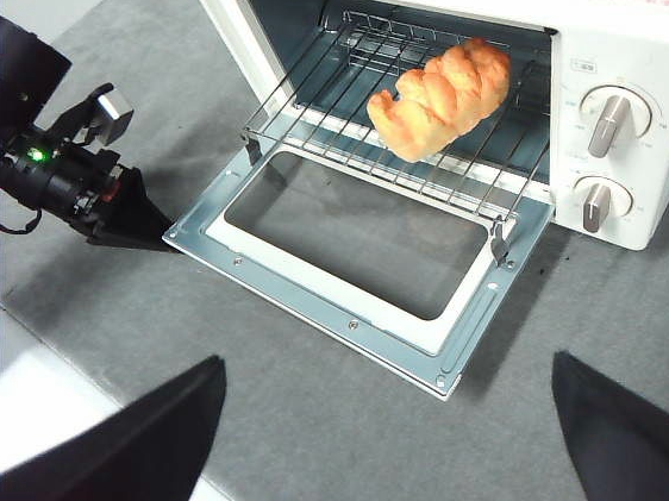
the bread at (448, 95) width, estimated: 2.2 inches
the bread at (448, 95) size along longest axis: 4.3 inches
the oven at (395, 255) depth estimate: 18.2 inches
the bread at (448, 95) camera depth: 15.2 inches
